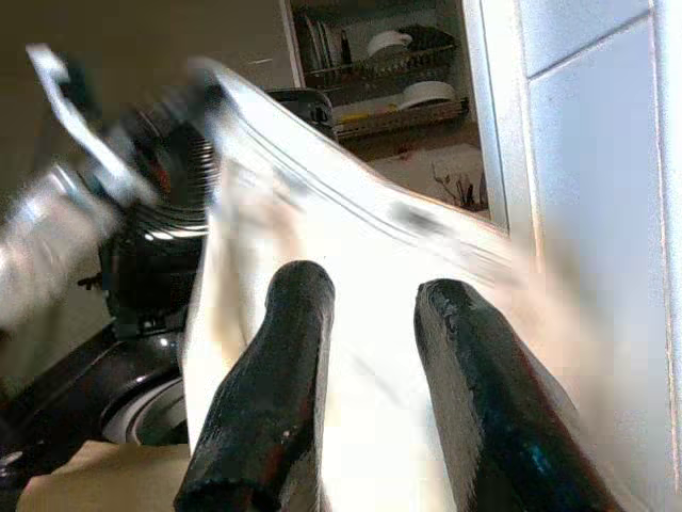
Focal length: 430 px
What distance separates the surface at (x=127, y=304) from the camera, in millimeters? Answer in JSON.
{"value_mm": 823}
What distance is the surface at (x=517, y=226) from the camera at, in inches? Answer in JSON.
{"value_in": 14.4}
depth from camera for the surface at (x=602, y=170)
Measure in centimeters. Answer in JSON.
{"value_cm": 26.1}
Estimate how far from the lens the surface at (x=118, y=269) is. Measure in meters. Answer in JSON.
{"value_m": 0.808}
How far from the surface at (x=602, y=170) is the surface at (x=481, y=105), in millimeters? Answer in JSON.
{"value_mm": 164}
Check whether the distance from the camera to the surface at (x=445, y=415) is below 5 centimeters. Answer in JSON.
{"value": false}
